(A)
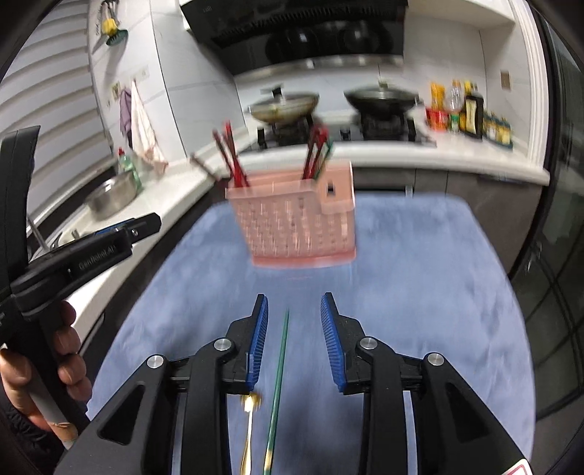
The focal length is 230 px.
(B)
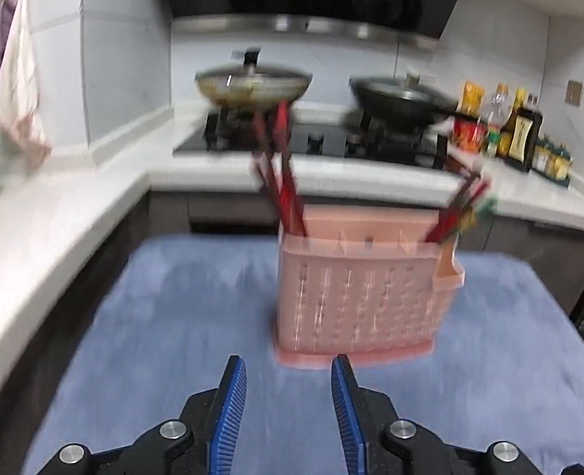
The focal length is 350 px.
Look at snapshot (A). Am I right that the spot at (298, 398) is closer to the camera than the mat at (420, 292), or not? Yes.
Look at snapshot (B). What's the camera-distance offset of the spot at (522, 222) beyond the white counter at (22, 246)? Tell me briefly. About 33.8 centimetres further away.
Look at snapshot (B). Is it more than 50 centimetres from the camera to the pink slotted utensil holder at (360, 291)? No.
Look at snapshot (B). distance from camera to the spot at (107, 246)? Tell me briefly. Looks like 51.2 centimetres.
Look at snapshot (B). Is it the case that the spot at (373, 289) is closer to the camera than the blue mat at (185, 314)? Yes.
